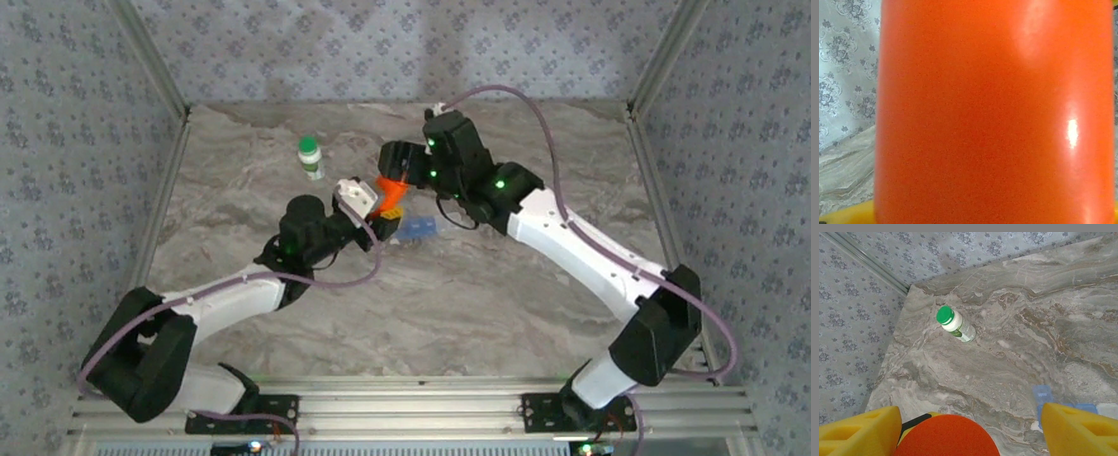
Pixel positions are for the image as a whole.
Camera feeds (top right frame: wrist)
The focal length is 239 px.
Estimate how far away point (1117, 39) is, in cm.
62.5
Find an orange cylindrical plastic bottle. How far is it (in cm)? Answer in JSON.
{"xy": [992, 116], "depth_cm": 4.5}
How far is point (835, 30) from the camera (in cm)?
42.3
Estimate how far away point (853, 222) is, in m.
0.065
